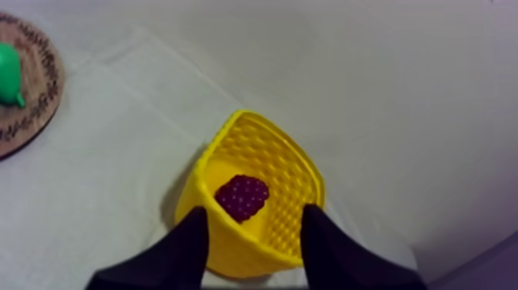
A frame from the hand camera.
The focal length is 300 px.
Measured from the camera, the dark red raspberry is 15.6 inches away.
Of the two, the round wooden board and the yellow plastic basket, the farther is the yellow plastic basket.
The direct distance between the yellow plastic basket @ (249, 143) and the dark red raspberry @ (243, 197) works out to 4.0 inches.
